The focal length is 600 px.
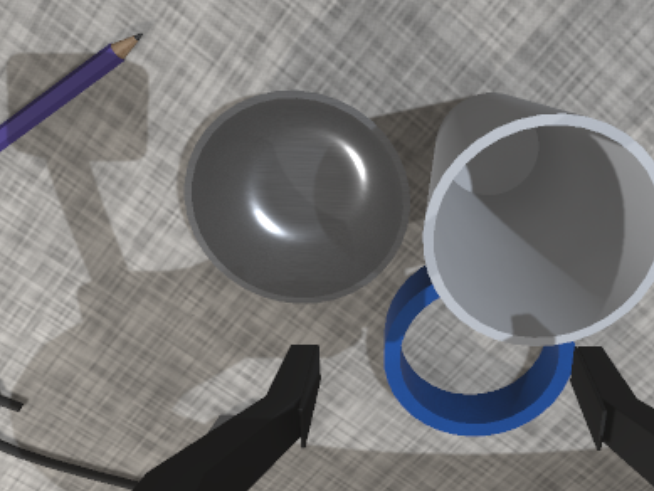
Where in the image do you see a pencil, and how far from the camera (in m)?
(27,118), 0.277 m

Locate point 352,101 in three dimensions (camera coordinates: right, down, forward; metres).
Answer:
(0.012, -0.064, 0.266)

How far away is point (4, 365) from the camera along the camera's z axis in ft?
1.112

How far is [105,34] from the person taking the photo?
26.8 centimetres

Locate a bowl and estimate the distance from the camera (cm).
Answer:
(296,197), 28.2 cm

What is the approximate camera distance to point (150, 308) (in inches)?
12.50

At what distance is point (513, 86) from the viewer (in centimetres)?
25.6

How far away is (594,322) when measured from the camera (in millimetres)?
174

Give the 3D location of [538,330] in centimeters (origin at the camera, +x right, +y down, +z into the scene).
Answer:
(6.5, 2.6, 18.0)

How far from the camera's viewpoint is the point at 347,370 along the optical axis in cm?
32.1

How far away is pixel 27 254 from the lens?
0.312 metres

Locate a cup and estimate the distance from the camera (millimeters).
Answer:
(542, 221), 233 millimeters

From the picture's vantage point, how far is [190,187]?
258 mm
